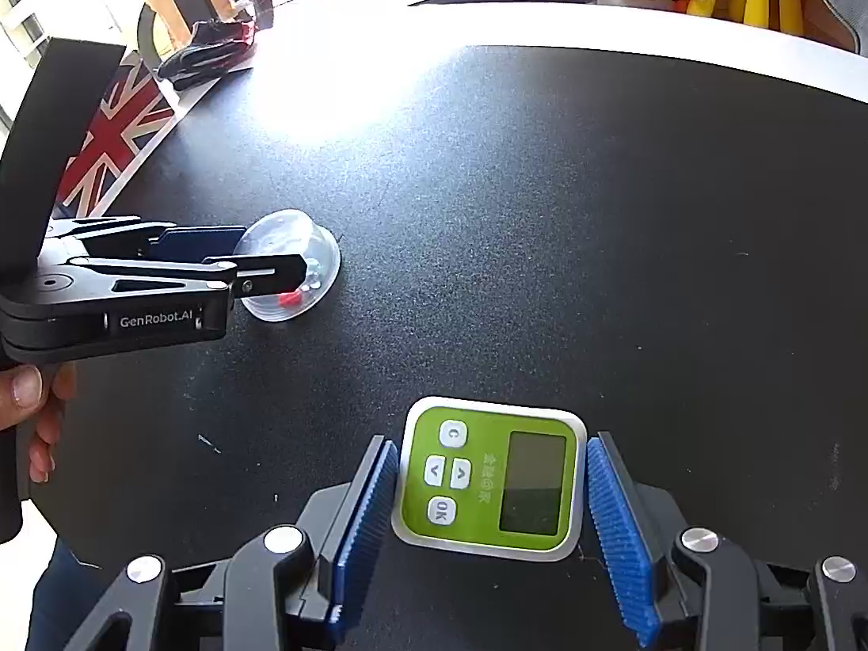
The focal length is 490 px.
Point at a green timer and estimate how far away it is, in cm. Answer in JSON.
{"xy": [489, 477], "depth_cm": 11.6}
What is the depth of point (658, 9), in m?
1.09
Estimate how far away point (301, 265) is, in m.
0.21
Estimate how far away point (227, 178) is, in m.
0.31
